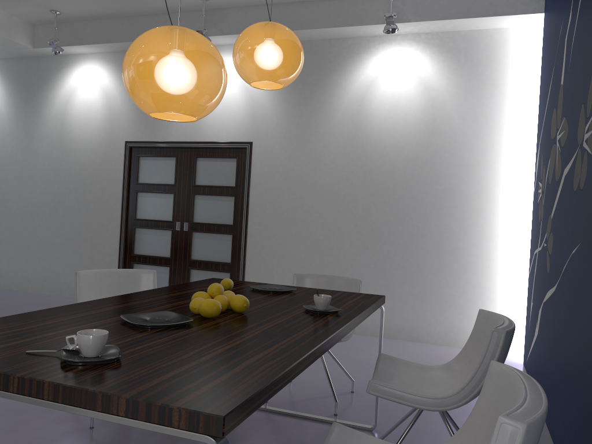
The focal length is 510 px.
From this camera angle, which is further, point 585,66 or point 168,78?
point 585,66

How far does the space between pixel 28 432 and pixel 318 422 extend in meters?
1.58

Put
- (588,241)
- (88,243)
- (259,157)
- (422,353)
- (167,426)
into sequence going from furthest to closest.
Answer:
(88,243)
(259,157)
(422,353)
(588,241)
(167,426)

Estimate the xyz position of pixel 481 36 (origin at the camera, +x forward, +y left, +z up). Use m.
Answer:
(5.12, -1.86, 1.86)

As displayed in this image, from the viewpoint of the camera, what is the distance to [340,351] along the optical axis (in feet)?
15.5

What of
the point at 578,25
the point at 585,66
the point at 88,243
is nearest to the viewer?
the point at 585,66

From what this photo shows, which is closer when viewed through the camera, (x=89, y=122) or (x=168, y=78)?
(x=168, y=78)

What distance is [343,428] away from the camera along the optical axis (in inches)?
66.7

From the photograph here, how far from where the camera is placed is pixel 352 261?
217 inches

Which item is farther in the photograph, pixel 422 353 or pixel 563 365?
pixel 422 353

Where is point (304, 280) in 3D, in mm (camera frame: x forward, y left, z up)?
(3743, -65, -424)

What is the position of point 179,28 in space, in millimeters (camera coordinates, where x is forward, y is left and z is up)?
(1700, 386, 643)

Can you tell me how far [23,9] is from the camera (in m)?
6.10

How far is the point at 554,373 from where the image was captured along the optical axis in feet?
9.99

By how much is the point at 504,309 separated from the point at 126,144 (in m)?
4.80

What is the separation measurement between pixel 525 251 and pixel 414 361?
1.56 m

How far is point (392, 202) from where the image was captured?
5.39 m

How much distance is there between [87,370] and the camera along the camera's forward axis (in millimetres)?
1297

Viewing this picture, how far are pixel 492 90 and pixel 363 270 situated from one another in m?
2.23

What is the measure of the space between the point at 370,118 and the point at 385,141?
0.99 ft

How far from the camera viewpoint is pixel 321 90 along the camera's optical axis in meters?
5.66

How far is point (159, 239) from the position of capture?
6.35 metres

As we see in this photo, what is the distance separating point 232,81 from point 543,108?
3372 millimetres
